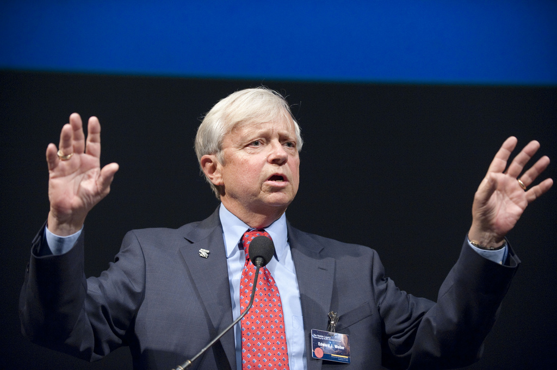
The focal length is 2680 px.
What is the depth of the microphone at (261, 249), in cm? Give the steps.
Edges: (261, 235), (261, 266)
True size parallel to the image plane: about 6.1 cm
Size in pixels = 266 - 235 = 31 px
Depth = focal length * true size / size in pixels = 2680 * 6.1 / 31 = 527.4 cm
